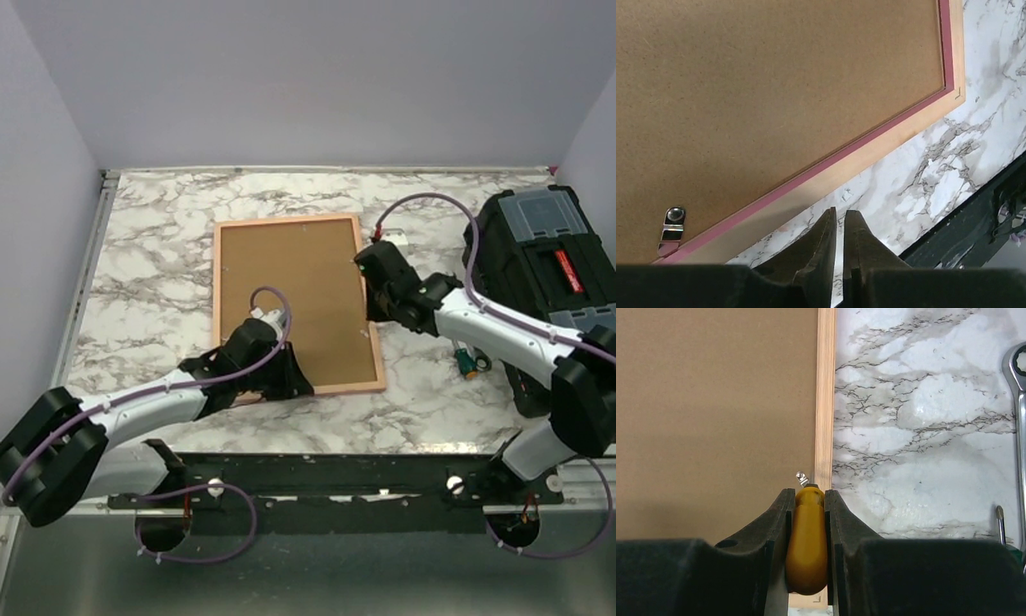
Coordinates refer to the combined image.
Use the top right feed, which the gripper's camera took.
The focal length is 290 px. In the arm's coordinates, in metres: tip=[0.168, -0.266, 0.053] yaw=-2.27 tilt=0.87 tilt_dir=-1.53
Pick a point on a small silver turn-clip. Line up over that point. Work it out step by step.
Small silver turn-clip: pixel (671, 224)
Where the gripper would land: (819, 205)
Gap right in the image ≈ -0.070 m
Gap up in the image ≈ 0.008 m (measured parallel to the ground, though from here the point appears below the landing spot)
Image right, in the arm's axes = (cos(yaw), sin(yaw)) = (cos(-2.27), sin(-2.27)) = (-0.644, -0.765)
Image up, in the arm's axes = (-sin(yaw), cos(yaw)) = (0.765, -0.644)
Move = gap right · image right + gap up · image up = -0.070 · (-0.644, -0.765) + 0.008 · (0.765, -0.644) = (0.051, 0.048) m
Goal = tip + move = (0.168, -0.266) + (0.051, 0.048) = (0.219, -0.218) m
Length of the move = √(0.051² + 0.048²) = 0.070 m
Lined up to begin with (within 0.02 m)? 0.070 ≥ 0.02, so no
